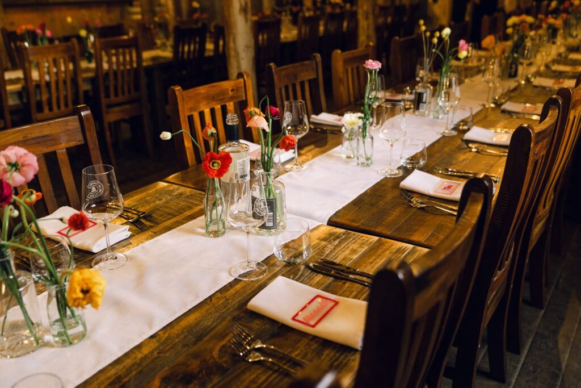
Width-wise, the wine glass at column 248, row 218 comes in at 0.08 m.
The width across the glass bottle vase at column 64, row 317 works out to 0.06 m.
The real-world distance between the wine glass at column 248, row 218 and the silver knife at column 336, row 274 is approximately 0.20 m.
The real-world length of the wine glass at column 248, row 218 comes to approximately 0.21 m.
